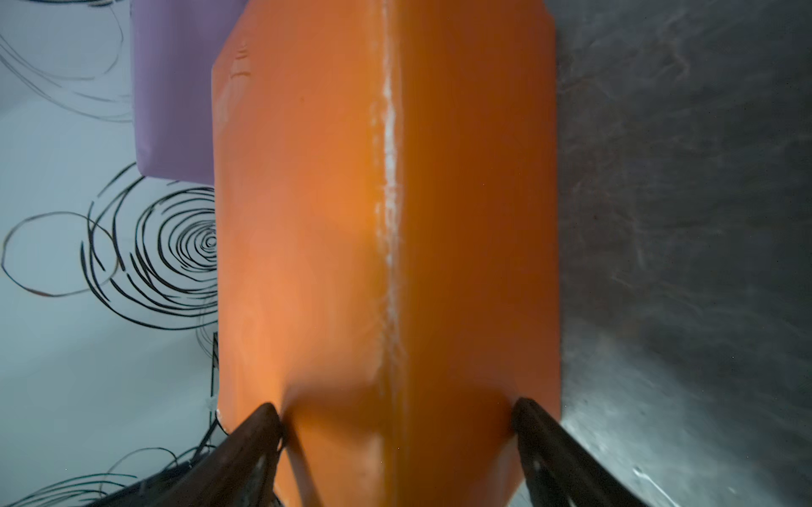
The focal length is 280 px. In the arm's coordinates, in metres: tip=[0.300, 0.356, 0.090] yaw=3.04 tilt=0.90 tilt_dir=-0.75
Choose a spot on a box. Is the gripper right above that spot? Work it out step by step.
Box: at (334, 219)
Going straight down, the gripper lands at: (399, 414)
Gap right in the picture ≈ 0.005 m (as if seen from straight overhead; perspective puts the point's pixel left of the landing spot)
Gap up in the picture ≈ 0.058 m
Picture right, in the arm's axes = (cos(yaw), sin(yaw)) = (cos(3.04), sin(3.04)) = (-0.995, 0.101)
Picture up, in the arm's axes = (-sin(yaw), cos(yaw)) = (-0.101, -0.995)
Move = gap right × picture right + gap up × picture up = 0.005 × (-0.995, 0.101) + 0.058 × (-0.101, -0.995) = (-0.011, -0.057) m
Target = tip + move = (0.300, 0.356) + (-0.011, -0.057) = (0.289, 0.299) m
Length of the move = √((-0.011)² + (-0.057)²) = 0.058 m
Lined up (within 0.02 m)? 0.058 ≥ 0.02, so no
